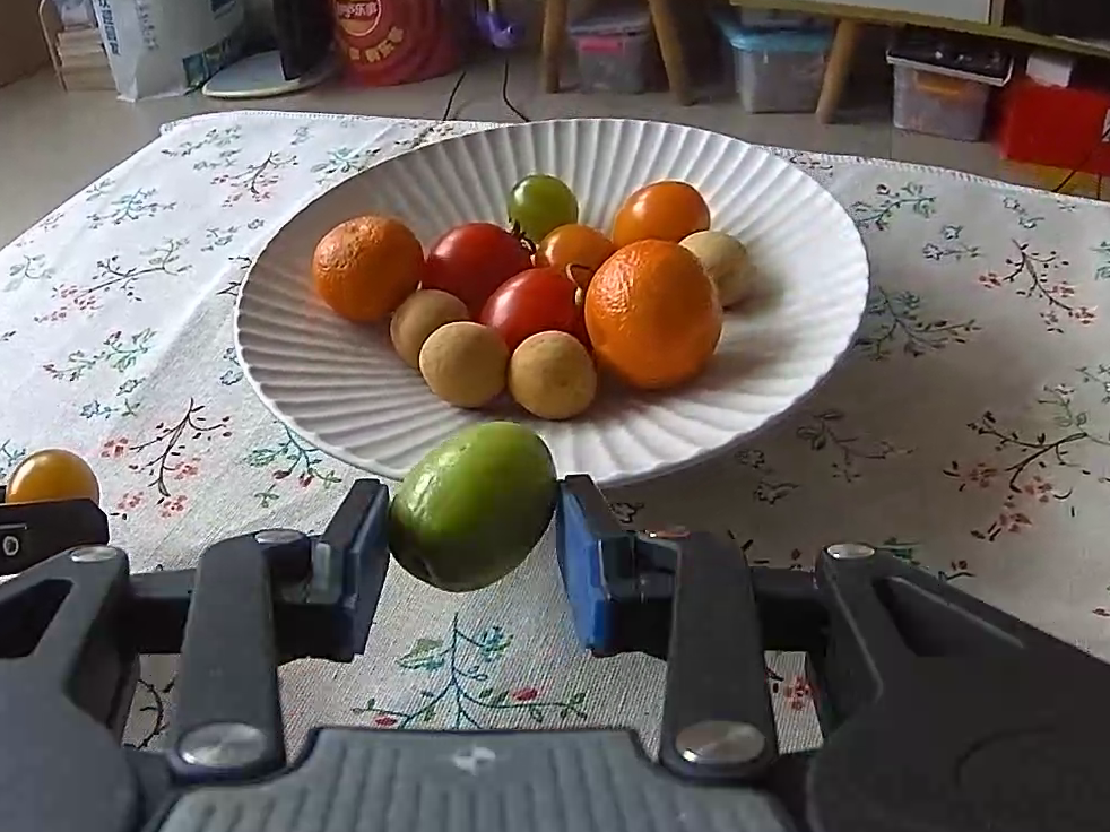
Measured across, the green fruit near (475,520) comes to 3 cm.
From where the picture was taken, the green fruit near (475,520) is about 13 cm away.
